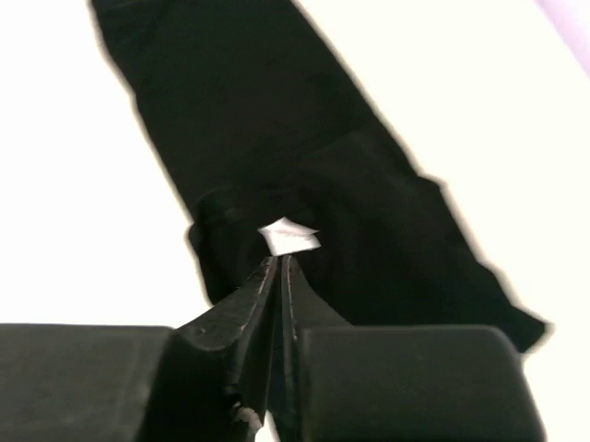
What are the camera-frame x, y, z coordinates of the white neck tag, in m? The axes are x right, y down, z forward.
(-0.007, 0.008, 0.270)

